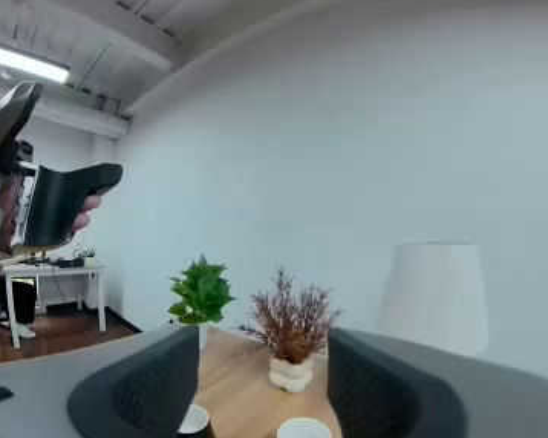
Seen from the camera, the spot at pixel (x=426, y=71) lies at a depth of 0.929m.
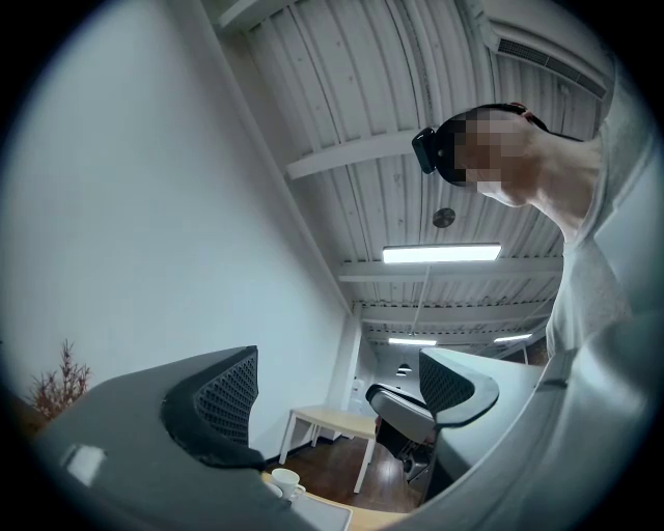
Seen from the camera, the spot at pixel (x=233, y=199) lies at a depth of 1.046m.
